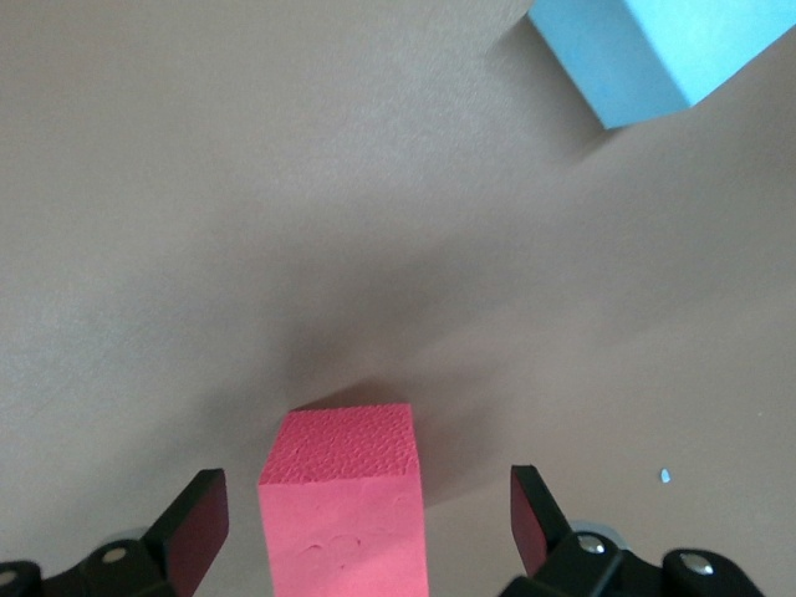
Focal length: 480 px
<question>After rotating the frame by 180°, which direction from the blue block @ (642, 59), right or left, would you look to find the pink block @ (341, 496)?</question>
<answer>right</answer>
<question>Suppose the pink block @ (341, 496) slid a tiny bit left within the picture. Would its on-screen distance from the blue block @ (642, 59) grow?</question>
<answer>yes</answer>
